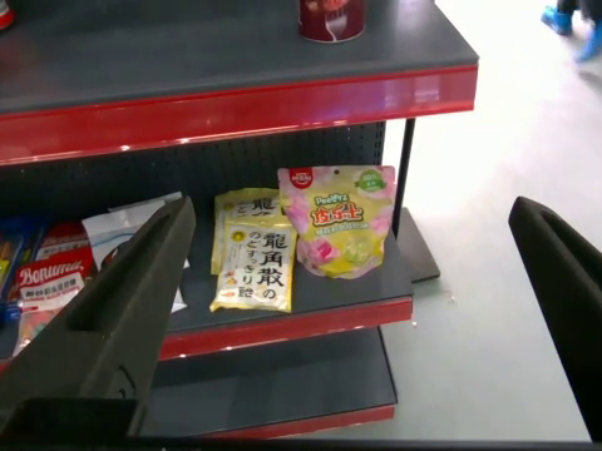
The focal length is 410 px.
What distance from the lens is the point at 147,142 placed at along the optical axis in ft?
1.20

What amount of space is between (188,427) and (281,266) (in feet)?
1.79

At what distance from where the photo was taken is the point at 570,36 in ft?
7.31

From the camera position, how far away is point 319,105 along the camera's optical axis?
0.36 metres

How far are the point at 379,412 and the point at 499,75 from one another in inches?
70.87

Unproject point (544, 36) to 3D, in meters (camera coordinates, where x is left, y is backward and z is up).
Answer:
(-1.352, -2.231, 1.049)

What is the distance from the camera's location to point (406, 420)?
112.3cm

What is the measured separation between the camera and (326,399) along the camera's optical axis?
3.345 feet

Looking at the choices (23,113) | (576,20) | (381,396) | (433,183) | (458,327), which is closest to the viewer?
(23,113)

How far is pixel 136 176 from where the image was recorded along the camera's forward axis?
83.5 cm

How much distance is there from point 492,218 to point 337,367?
2.899 feet

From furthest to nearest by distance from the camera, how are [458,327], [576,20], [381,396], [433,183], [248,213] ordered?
1. [576,20]
2. [433,183]
3. [458,327]
4. [381,396]
5. [248,213]

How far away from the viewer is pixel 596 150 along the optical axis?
1744 mm

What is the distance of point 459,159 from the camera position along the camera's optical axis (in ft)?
5.68

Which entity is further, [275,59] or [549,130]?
[549,130]

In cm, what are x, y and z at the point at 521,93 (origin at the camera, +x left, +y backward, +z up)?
(-107.0, -196.6, 64.5)

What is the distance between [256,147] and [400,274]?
0.38m

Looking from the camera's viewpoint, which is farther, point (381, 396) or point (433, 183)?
point (433, 183)

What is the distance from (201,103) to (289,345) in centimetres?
86.0

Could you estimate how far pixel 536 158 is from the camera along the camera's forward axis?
5.651 feet

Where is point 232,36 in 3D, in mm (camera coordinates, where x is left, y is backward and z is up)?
(69, -419, 190)

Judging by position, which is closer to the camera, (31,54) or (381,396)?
(31,54)

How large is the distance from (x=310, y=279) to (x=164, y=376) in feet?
1.88
